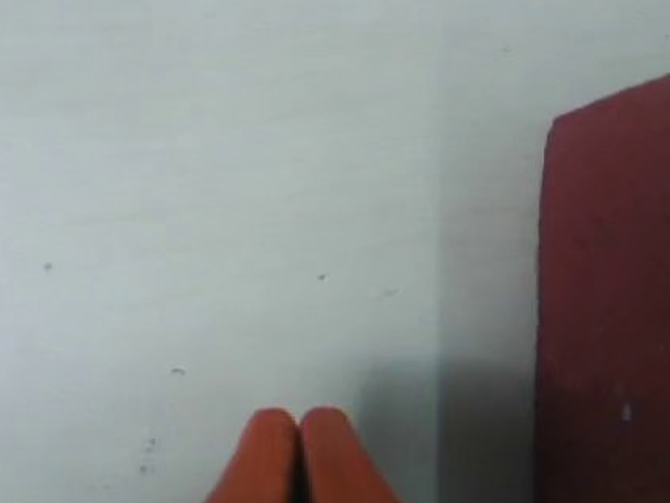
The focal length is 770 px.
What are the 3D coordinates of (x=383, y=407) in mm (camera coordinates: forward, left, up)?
(159, -10, -32)

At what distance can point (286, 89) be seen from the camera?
155mm

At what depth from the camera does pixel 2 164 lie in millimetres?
146

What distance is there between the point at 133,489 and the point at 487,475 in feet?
0.24

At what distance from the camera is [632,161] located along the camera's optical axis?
0.13 m

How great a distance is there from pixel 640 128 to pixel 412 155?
0.05 metres

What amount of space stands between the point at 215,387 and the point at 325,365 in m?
0.02

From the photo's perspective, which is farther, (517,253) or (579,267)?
(517,253)

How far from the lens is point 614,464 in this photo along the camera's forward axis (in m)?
0.13

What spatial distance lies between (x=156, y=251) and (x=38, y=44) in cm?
4.5

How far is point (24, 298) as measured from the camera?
14.6 centimetres

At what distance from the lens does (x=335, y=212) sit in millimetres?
157

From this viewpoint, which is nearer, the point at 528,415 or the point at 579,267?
the point at 579,267

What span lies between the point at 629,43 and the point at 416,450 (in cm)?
9.5

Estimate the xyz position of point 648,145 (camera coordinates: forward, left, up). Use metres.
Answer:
(0.122, -0.048, 0.016)

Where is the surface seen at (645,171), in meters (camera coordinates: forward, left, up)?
(0.122, -0.047, 0.012)

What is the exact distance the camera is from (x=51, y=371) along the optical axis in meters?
0.15

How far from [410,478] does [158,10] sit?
0.11 meters

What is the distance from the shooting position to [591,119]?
143mm

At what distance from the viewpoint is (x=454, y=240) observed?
161 mm
